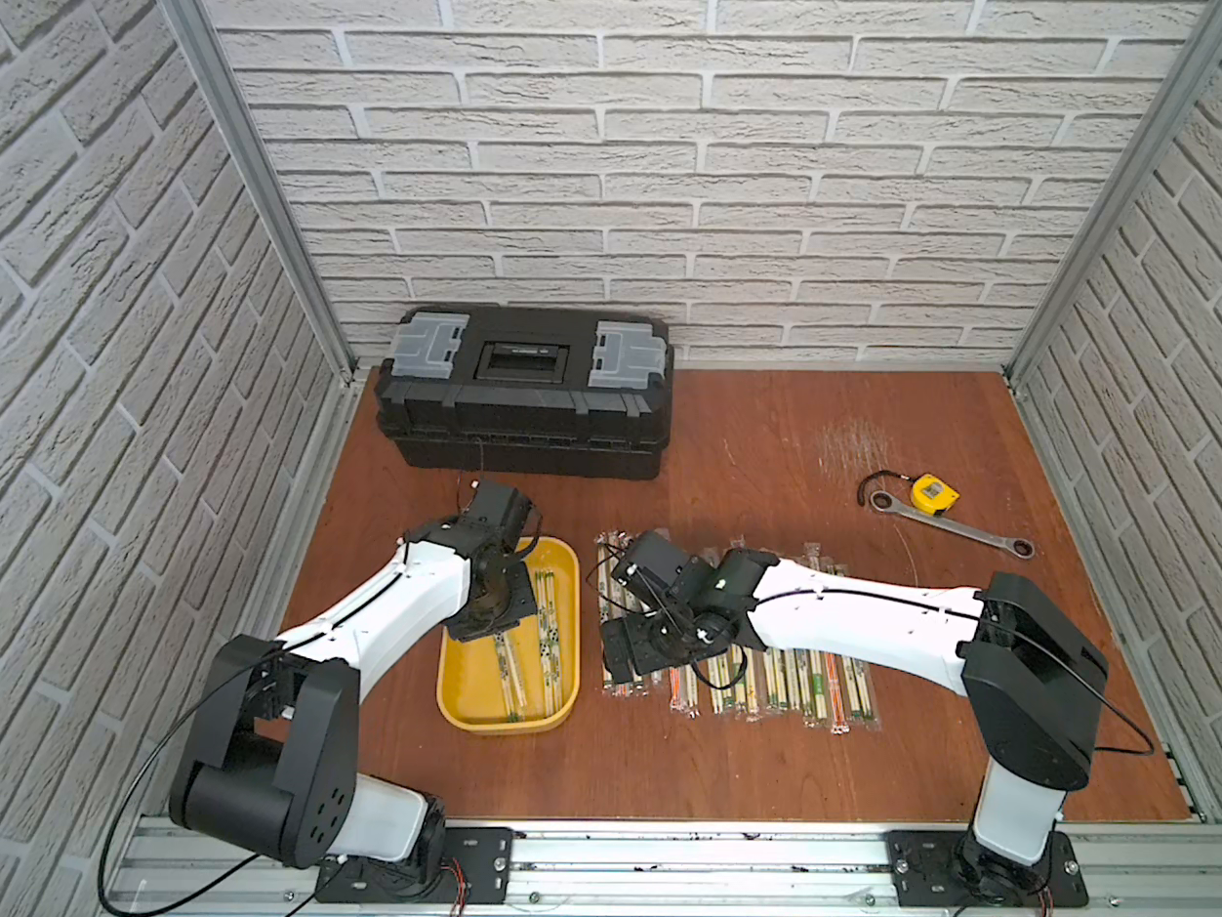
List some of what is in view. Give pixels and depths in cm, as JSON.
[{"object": "silver metal wrench", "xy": [886, 503], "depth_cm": 105.3}]
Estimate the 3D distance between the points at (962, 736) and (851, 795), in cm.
16.0
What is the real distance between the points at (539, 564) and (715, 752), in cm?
32.9
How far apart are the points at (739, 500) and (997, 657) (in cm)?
61.3
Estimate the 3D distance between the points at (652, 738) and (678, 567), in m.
0.292
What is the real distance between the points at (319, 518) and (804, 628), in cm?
77.7
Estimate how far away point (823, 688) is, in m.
0.879
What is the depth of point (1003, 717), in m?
0.461
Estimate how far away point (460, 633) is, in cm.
79.2
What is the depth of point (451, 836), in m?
0.770
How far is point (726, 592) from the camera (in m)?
0.614
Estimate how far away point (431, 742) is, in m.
0.842
